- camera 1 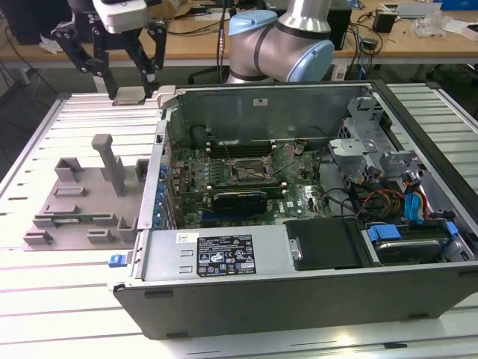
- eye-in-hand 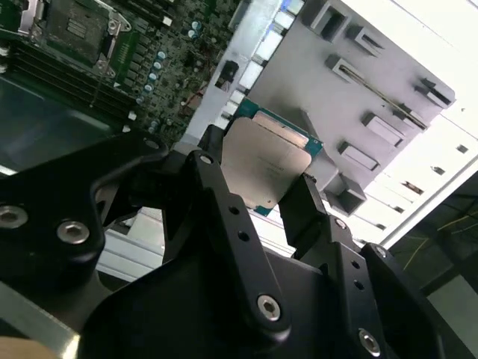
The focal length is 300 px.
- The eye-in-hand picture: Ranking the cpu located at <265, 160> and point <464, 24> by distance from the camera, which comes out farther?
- It would be point <464, 24>.
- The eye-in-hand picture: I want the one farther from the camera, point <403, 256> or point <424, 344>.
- Probably point <403, 256>.
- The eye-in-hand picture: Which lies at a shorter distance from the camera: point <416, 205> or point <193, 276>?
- Point <193, 276> is closer.
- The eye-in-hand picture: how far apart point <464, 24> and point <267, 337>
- Approximately 41.6 centimeters.
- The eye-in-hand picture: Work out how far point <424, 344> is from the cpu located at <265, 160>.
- Just about 9.3 centimeters.
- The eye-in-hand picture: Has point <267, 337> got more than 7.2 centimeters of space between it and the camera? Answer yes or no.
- No
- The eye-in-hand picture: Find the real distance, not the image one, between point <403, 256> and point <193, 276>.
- Looks like 182.6 centimeters.
